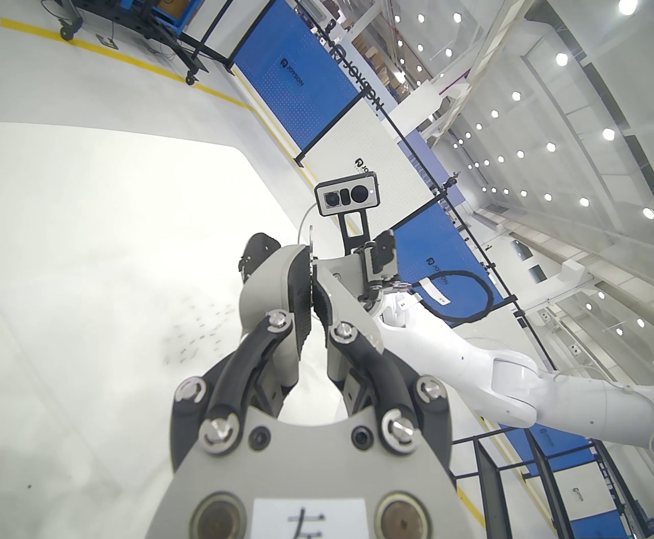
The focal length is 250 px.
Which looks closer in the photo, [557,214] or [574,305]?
[574,305]

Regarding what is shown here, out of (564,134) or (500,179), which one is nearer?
(564,134)

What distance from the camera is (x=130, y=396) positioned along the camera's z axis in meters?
0.224

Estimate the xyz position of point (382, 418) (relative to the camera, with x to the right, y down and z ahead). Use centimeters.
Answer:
(1.7, 3.9, 6.3)

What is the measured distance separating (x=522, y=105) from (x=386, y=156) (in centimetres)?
356.1

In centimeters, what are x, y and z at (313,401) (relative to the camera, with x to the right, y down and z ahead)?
(-0.7, 22.3, 41.1)

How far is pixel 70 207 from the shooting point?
260 millimetres

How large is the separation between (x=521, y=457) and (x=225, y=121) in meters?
6.394

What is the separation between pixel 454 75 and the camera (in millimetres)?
3986

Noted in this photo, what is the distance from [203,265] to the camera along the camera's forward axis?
0.366m

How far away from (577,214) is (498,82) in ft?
9.794

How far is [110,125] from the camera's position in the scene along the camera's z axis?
3.979 ft

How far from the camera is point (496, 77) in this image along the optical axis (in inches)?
164.87

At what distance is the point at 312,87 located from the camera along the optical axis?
111.82 inches

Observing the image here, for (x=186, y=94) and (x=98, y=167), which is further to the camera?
(x=186, y=94)

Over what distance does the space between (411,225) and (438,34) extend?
4657 millimetres

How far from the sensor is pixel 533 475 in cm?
387.6

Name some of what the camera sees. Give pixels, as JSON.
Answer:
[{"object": "key", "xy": [311, 238]}]
